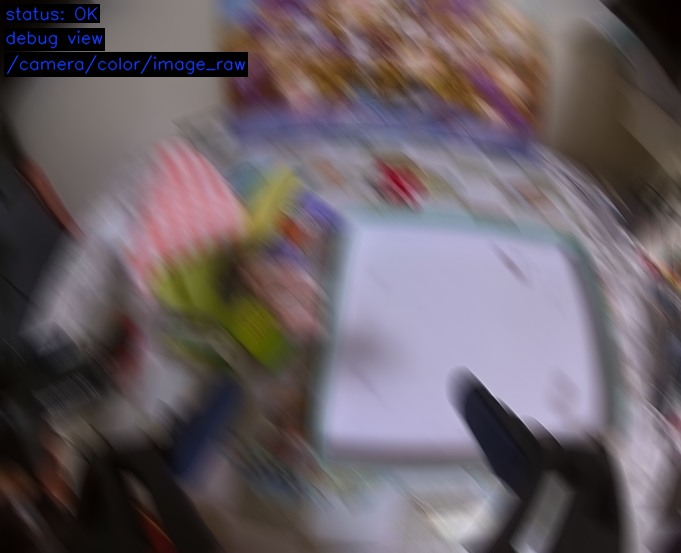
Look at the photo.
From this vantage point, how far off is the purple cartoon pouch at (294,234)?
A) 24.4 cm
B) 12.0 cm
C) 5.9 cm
A
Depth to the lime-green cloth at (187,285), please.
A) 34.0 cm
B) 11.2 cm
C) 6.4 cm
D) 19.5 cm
D
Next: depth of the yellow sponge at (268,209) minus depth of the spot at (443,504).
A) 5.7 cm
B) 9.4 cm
B
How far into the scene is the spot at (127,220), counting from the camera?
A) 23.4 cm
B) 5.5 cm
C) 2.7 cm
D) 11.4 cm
A
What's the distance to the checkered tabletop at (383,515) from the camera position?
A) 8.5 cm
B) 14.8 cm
B
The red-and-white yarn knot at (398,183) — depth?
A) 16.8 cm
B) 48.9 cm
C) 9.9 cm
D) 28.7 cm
D
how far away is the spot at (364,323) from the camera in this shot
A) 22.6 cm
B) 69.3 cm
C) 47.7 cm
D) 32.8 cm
A
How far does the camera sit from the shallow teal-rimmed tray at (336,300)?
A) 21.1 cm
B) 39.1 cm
A
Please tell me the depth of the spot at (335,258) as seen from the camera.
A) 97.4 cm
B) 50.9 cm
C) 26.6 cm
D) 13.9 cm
C
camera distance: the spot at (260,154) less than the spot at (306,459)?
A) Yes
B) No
B
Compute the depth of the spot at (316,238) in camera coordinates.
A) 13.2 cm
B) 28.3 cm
B
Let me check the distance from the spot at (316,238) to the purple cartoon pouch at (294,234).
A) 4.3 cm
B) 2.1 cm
A
